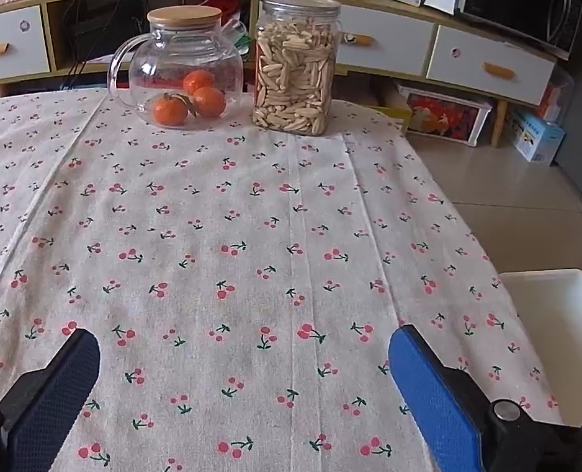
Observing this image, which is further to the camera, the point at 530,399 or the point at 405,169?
the point at 405,169

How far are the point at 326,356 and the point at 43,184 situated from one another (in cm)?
29.5

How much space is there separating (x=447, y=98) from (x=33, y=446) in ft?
4.10

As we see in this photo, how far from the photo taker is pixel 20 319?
21.3cm

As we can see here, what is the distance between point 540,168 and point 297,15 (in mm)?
1238

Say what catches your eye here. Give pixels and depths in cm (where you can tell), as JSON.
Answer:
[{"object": "cherry-print tablecloth", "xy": [189, 223], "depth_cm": 30.7}, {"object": "glass pitcher", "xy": [184, 67]}]

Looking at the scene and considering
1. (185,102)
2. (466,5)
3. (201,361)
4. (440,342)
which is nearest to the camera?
(201,361)

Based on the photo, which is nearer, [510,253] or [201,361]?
[201,361]

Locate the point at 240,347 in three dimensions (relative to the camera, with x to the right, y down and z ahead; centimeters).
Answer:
(-3.1, 7.1, 23.3)

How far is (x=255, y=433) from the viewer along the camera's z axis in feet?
0.64

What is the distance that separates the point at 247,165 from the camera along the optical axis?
0.37 m

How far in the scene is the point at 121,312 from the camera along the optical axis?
23.6 cm

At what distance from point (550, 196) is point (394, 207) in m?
1.05

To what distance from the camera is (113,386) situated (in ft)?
0.65

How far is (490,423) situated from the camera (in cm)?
6.8

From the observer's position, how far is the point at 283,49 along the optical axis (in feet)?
1.19

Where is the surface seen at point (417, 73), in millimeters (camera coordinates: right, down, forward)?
(371, -456, 977)

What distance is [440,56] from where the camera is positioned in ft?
3.08
